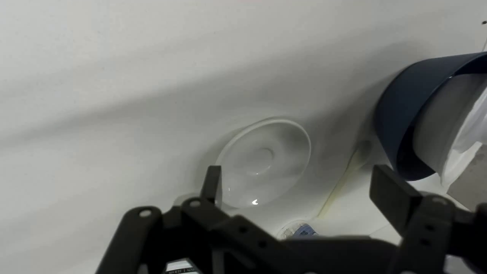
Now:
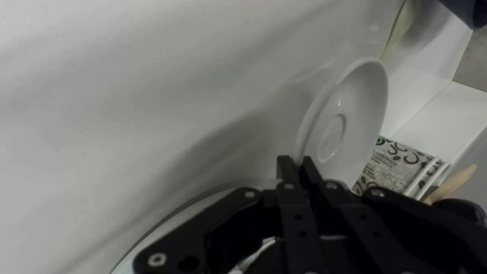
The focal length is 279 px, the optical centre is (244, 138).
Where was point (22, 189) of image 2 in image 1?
[56, 240]
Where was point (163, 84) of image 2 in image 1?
[147, 194]
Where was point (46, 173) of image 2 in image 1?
[70, 233]
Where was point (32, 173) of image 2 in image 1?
[63, 233]
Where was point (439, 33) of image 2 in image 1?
hidden
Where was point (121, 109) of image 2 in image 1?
[119, 206]
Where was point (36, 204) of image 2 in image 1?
[61, 248]
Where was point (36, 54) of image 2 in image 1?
[79, 181]
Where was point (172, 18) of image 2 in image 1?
[157, 163]
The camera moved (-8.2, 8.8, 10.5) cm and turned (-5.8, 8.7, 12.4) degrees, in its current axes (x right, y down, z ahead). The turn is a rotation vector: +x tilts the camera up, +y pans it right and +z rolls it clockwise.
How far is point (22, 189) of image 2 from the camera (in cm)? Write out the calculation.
In image 1: (56, 240)
Lens distortion: small
With the camera's turn undone = (56, 240) rotated by (5.8, -8.7, -12.4) degrees = (24, 264)
Disparity in y = 264 - 189 = 75 px
Pixels from centre = 264 - 138 = 126 px
Depth = (focal length * move down - pixels from centre * move ahead) / disparity = (279 * 8.8 - 126 * 10.5) / 75 = (2455.2 - 1323) / 75 = 1132.2 / 75 = 15.1 cm
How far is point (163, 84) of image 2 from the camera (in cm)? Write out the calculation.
In image 1: (147, 194)
Lens distortion: small
With the camera's turn undone = (147, 194) rotated by (5.8, -8.7, -12.4) degrees = (112, 193)
Disparity in y = 193 - 84 = 109 px
Pixels from centre = 193 - 138 = 55 px
Depth = (focal length * move down - pixels from centre * move ahead) / disparity = (279 * 8.8 - 55 * 10.5) / 109 = (2455.2 - 577.5) / 109 = 1877.7 / 109 = 17.2 cm
